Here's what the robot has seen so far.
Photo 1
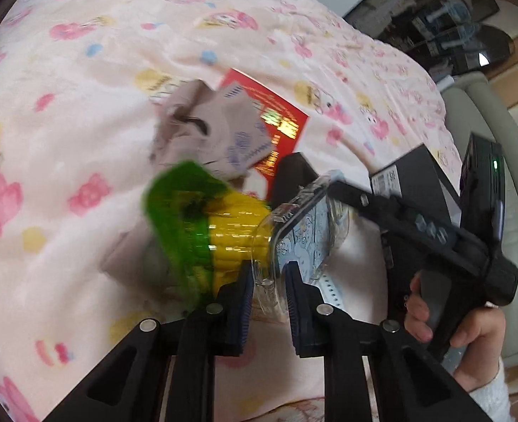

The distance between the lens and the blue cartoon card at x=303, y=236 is 137 millimetres.
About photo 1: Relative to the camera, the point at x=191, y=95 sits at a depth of 124 millimetres.
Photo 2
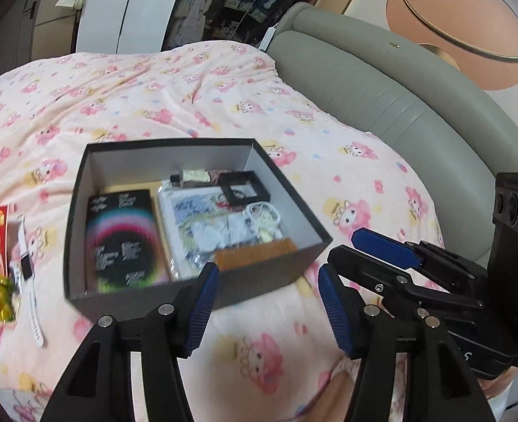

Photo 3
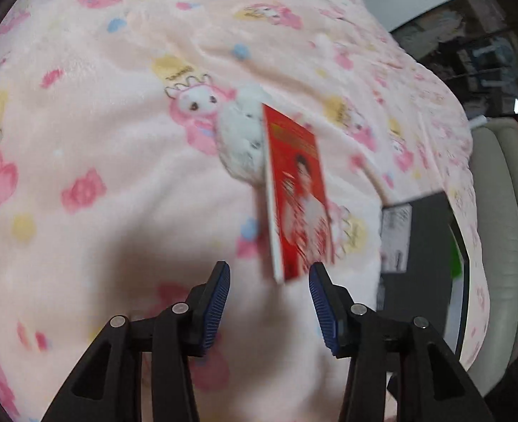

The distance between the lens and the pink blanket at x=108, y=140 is 112 millimetres.
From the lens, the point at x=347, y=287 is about 201 millimetres away.
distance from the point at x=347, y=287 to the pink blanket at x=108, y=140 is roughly 242 millimetres
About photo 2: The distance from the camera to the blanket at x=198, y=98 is 583 millimetres.
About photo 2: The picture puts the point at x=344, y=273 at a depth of 122 millimetres.
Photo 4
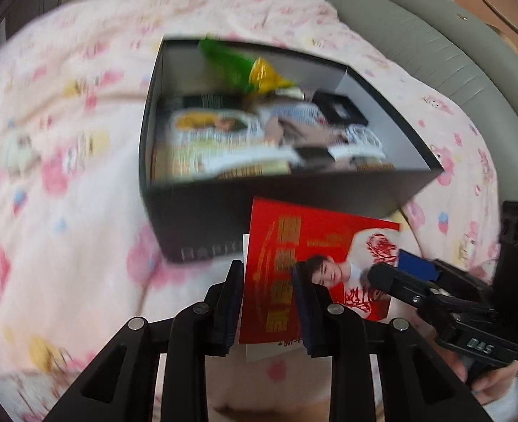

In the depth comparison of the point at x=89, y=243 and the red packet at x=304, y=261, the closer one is the red packet at x=304, y=261.
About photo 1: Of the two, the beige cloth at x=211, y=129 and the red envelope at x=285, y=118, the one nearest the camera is the beige cloth.
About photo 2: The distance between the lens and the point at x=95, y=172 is 272 millimetres.
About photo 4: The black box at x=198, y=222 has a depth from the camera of 125 millimetres.
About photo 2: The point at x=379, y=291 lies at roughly 102 millimetres from the camera.
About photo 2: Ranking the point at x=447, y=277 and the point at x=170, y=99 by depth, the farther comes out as the point at x=170, y=99.
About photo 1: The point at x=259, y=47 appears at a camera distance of 242 millimetres.
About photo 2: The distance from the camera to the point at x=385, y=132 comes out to 611 millimetres.
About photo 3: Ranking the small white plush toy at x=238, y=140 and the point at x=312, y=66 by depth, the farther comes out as the point at x=312, y=66.
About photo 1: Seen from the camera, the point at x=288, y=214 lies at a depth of 129 millimetres.
